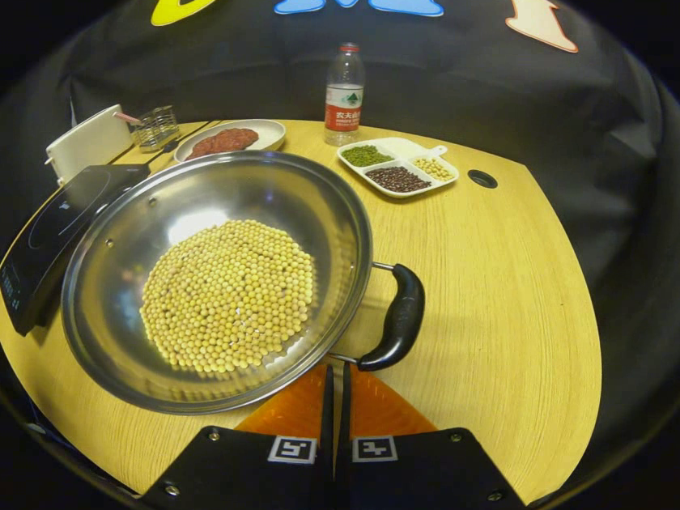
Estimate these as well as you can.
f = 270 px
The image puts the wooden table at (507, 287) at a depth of 225 mm.
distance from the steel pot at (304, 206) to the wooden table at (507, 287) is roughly 221 mm
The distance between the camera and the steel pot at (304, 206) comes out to 224 mm.
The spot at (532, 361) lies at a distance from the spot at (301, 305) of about 216 mm.
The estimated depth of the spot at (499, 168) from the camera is 397 mm.
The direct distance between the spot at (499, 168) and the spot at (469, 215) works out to 208 mm.
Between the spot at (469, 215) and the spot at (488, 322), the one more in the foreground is the spot at (488, 322).
